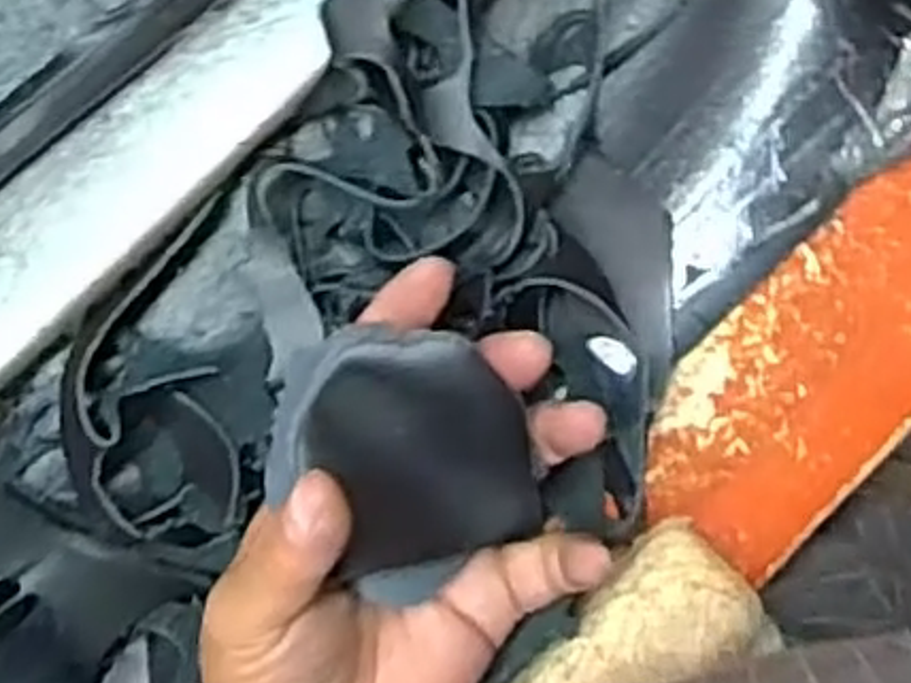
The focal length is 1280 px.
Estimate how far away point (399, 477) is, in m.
0.35
